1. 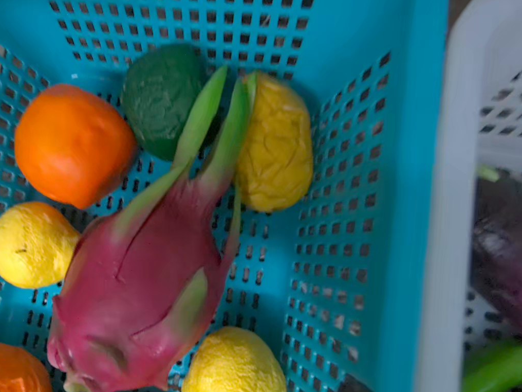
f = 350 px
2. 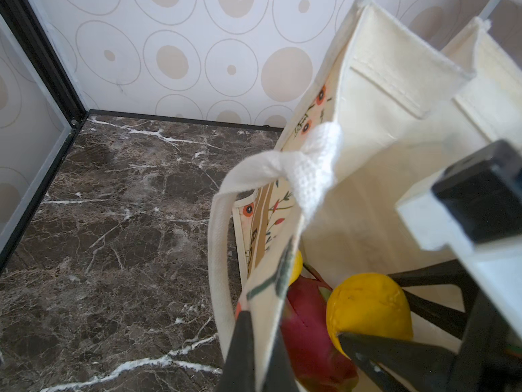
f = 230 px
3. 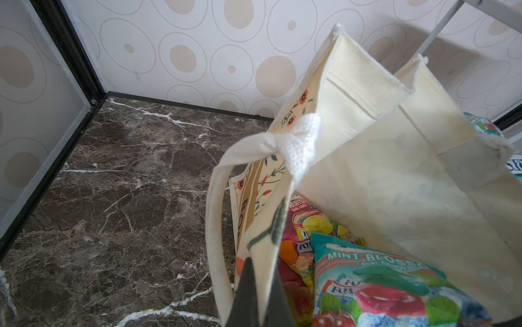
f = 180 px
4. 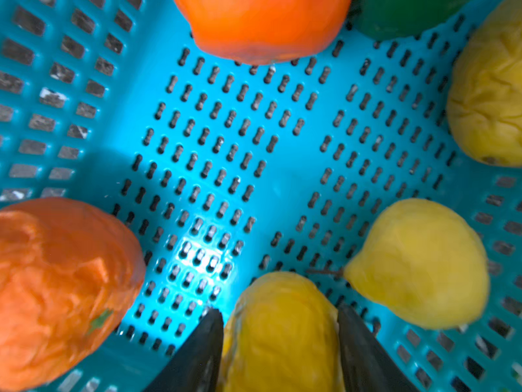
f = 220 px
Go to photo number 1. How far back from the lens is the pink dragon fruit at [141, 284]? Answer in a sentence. I'd estimate 6.0 inches.
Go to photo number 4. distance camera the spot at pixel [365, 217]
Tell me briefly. About 5.0 inches from the camera.
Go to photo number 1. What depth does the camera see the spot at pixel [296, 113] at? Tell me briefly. Depth: 8.5 inches.
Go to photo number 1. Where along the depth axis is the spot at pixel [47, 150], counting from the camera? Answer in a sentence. The camera is 6.9 inches from the spot at pixel [47, 150].
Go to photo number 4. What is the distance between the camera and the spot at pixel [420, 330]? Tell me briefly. Maybe 4.5 inches.
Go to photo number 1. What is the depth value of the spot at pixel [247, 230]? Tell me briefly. 9.8 inches, roughly.
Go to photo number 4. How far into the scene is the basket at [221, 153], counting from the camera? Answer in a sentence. The camera is 5.0 inches from the basket at [221, 153].
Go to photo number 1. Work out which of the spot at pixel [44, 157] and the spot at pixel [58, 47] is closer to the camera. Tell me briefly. Closer: the spot at pixel [44, 157]
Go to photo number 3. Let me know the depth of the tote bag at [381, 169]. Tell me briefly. Estimated at 8.6 inches.
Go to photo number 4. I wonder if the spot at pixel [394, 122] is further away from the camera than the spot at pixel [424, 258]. Yes.
